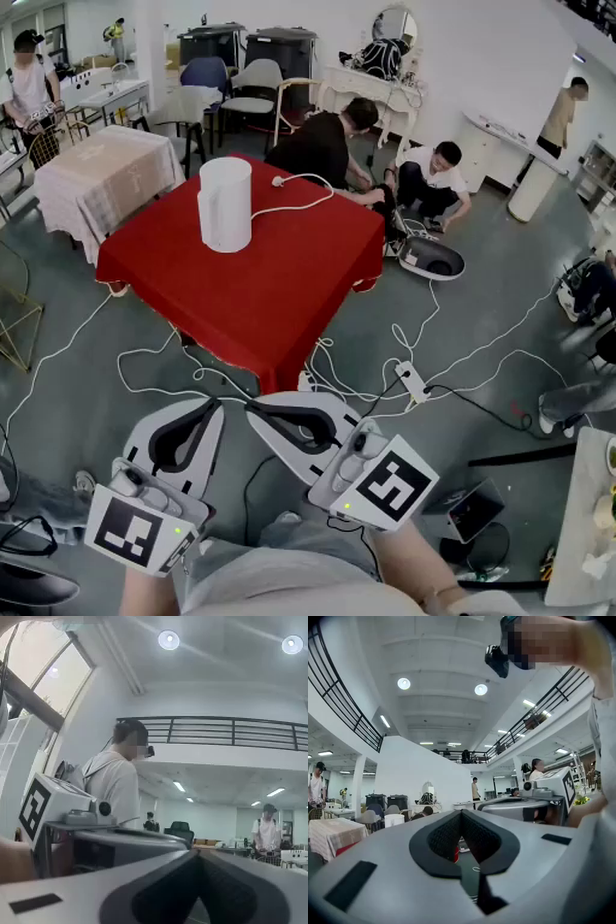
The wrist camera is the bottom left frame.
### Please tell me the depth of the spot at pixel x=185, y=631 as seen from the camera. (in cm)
298.8

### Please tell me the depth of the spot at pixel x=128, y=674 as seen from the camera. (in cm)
420.1

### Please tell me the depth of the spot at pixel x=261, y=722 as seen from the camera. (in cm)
300.7

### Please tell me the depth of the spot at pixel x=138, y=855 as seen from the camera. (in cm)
11.6

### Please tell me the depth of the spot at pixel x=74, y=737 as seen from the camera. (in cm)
324.5

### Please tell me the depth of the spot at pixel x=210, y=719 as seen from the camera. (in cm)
353.0

